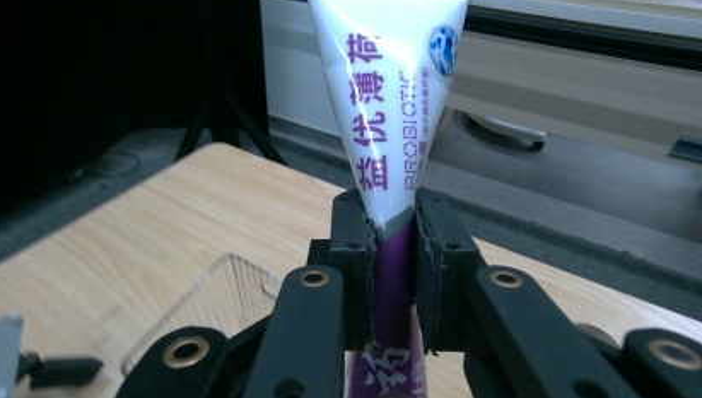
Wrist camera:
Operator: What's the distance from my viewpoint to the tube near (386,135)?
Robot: 0.09 m
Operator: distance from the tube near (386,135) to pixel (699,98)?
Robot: 1.33 m
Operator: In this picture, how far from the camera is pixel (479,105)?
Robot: 1.28 m
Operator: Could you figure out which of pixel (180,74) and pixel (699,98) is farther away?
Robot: Pixel (180,74)
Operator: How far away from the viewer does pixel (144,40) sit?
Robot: 1.36 m
